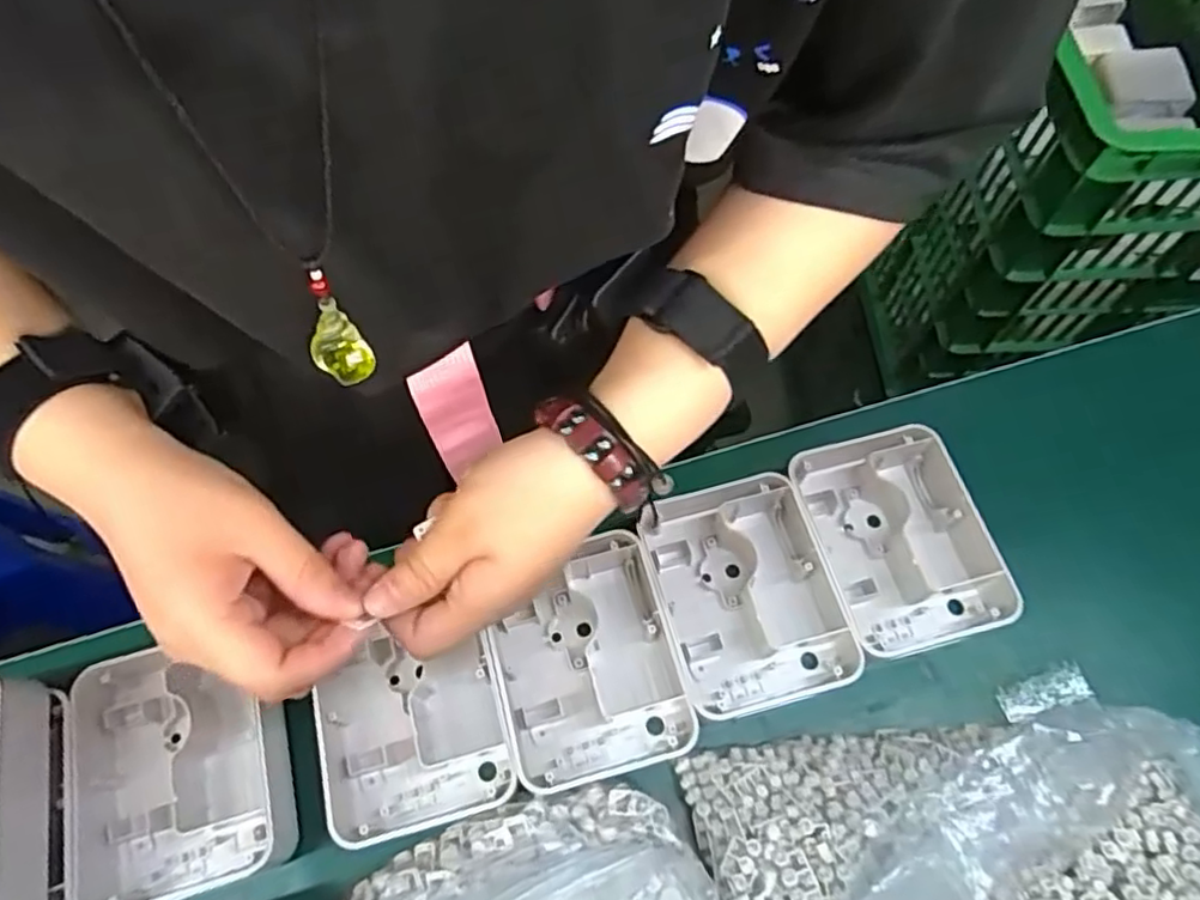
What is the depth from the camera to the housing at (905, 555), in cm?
45.3
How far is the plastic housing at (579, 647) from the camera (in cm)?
42.7
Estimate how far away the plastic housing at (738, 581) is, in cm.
44.2
